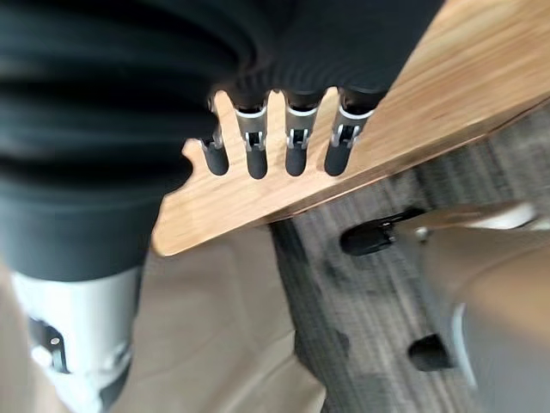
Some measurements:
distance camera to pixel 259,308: 52.5 cm
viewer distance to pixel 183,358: 37.6 cm
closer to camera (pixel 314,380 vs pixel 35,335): Pixel 35,335
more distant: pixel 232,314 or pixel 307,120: Pixel 232,314
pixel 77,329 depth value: 7.6 cm
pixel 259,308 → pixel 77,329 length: 47.4 cm
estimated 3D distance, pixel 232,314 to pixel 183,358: 11.2 cm
